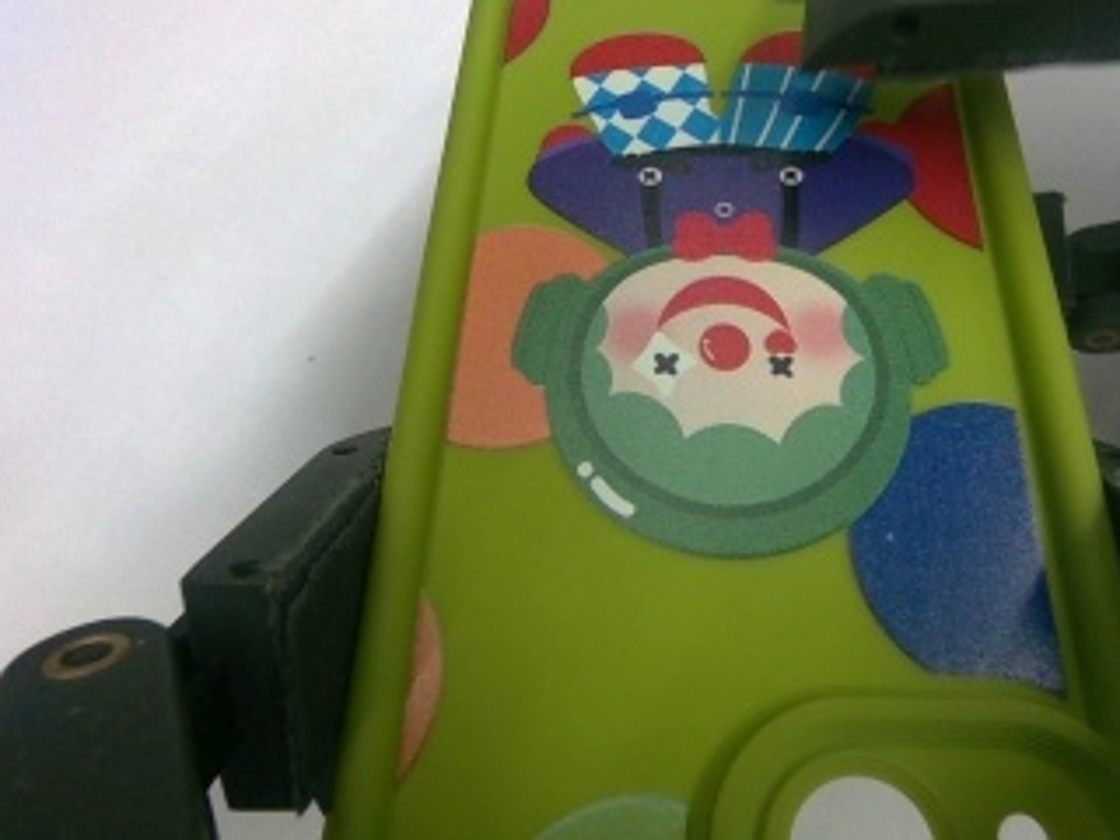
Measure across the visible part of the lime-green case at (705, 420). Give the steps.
Real size ≈ 6.8 cm
Edges: (397, 420), (1083, 420)
Apparent size = 1083 - 397 = 686 px
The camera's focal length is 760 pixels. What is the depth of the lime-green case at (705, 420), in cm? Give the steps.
Depth = focal length × real size / apparent size = 760 × 6.8 / 686 = 7.5 cm
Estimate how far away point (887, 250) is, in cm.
8.3
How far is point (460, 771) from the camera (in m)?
0.065
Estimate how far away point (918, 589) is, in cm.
7.0
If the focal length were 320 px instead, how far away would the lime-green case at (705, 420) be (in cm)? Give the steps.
Depth = focal length × real size / apparent size = 320 × 6.8 / 686 = 3.2 cm
